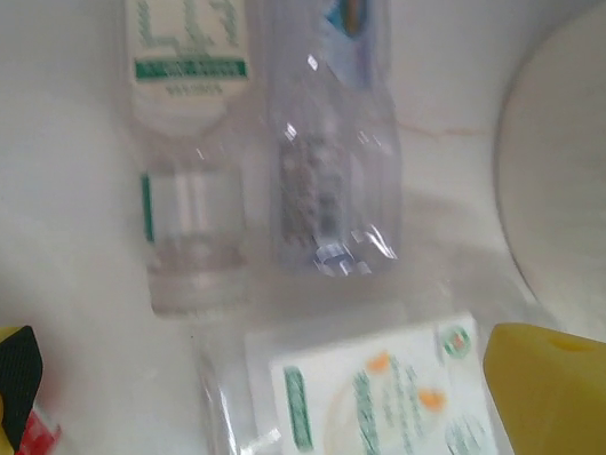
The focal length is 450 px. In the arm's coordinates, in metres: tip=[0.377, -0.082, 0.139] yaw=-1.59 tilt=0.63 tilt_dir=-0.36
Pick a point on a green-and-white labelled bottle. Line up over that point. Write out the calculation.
Green-and-white labelled bottle: pixel (186, 79)
Spot straight below the gripper: (212, 302)
Offset right in the picture: about -0.011 m
Offset up in the picture: about 0.078 m
Picture right, in the arm's axes = (cos(yaw), sin(yaw)) = (cos(-1.59), sin(-1.59)) = (-0.019, -1.000)
Picture up, in the arm's axes = (-sin(yaw), cos(yaw)) = (1.000, -0.019)
Move = offset right * picture right + offset up * picture up = -0.011 * (-0.019, -1.000) + 0.078 * (1.000, -0.019) = (0.078, 0.010) m
Target = tip + move = (0.377, -0.082) + (0.078, 0.010) = (0.455, -0.072) m
Length of the move = sqrt(0.078^2 + 0.010^2) = 0.079 m
Lined up already (within 0.02 m)? 0.079 >= 0.02, so no
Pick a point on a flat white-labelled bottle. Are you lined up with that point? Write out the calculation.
Flat white-labelled bottle: pixel (379, 398)
Spot straight below the gripper: (212, 302)
Offset right in the picture: about 0.061 m
Offset up in the picture: about -0.036 m
Picture right, in the arm's axes = (cos(yaw), sin(yaw)) = (cos(-1.59), sin(-1.59)) = (-0.019, -1.000)
Picture up, in the arm's axes = (-sin(yaw), cos(yaw)) = (1.000, -0.019)
Move = offset right * picture right + offset up * picture up = 0.061 * (-0.019, -1.000) + (-0.036) * (1.000, -0.019) = (-0.037, -0.060) m
Target = tip + move = (0.377, -0.082) + (-0.037, -0.060) = (0.340, -0.142) m
Length of the move = sqrt((-0.037)^2 + (-0.060)^2) = 0.070 m
Lined up (within 0.02 m)? 0.070 >= 0.02, so no
